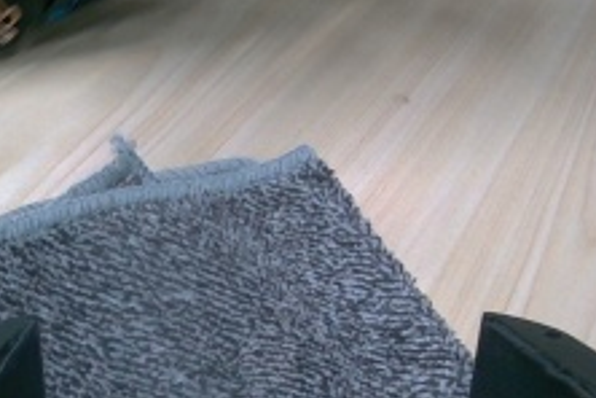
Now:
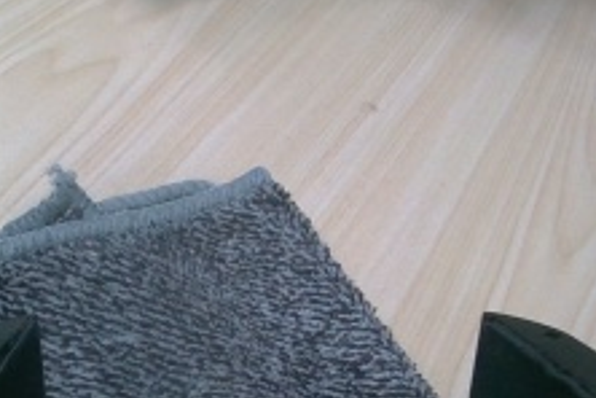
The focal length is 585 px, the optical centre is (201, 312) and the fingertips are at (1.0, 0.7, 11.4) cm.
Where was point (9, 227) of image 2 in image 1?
[74, 189]
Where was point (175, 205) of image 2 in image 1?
[227, 177]
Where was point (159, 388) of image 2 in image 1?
[214, 344]
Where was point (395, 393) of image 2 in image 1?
[436, 357]
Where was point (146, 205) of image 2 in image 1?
[198, 177]
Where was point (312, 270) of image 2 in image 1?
[355, 242]
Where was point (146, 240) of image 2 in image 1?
[201, 207]
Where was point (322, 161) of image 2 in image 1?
[358, 147]
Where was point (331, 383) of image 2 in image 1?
[373, 347]
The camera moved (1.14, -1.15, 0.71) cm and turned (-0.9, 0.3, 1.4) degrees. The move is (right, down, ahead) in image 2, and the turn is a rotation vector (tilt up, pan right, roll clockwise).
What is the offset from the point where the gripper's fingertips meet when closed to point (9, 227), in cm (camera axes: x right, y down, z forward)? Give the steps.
Match in image 1: (74, 189)
Lens distortion: small
Without the rotation = (74, 189) rotated by (0.9, -0.3, -1.4) degrees = (67, 182)
Shift in x = 67 - 9 = 58 px
Pixels from centre = 67 - 201 = -134 px
Depth = (focal length · move right - pixels from centre · move ahead) / shift = (585 · 1.14 - (-134) · 0.71) / 58 = (666.9 - (-95.14)) / 58 = 762.04 / 58 = 13.1 cm
Right of the camera = (x - centre x) · depth / focal length = (9 - 201) · 13.1 / 585 = -4.3 cm
Down from the camera = (y - centre y) · depth / focal length = (227 - 312) · 13.1 / 585 = -1.9 cm
From the fingertips = (right, down, depth) - fingertips = (-4.3, -1.9, 13.1) - (1.0, 0.7, 11.4) = (-5.3, -2.6, 1.7) cm
Between the fingers? no
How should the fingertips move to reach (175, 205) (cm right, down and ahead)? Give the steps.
Match in image 1: (227, 177)
Lens distortion: small
Without the rotation = (227, 177) rotated by (0.9, -0.3, -1.4) degrees = (221, 167)
Shift in x = 221 - 175 = 46 px
Pixels from centre = 221 - 201 = 20 px
Depth = (focal length · move right - pixels from centre · move ahead) / shift = (585 · 1.14 - 20 · 0.71) / 46 = (666.9 - 14.2) / 46 = 652.7 / 46 = 14.2 cm
Right of the camera = (x - centre x) · depth / focal length = (175 - 201) · 14.2 / 585 = -0.6 cm
Down from the camera = (y - centre y) · depth / focal length = (205 - 312) · 14.2 / 585 = -2.6 cm
From the fingertips = (right, down, depth) - fingertips = (-0.6, -2.6, 14.2) - (1.0, 0.7, 11.4) = (-1.6, -3.3, 2.8) cm
Between the fingers? no
